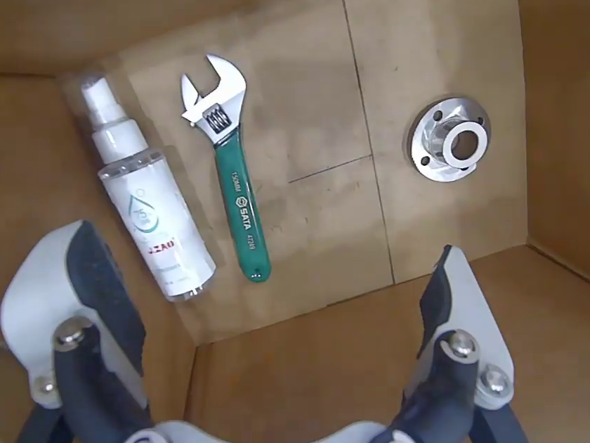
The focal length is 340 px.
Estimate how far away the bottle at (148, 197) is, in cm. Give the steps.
True span ≈ 15.0 cm
Endpoints: (82, 78), (200, 291)
Span in pixels = sqrt((200 - 82)^2 + (291 - 78)^2) = 244 px
Distance from the camera = focal length * true span / span in pixels = 340 * 15.0 / 244 = 20.9 cm
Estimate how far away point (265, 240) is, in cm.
25.4
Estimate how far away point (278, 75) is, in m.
0.212
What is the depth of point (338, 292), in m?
0.277
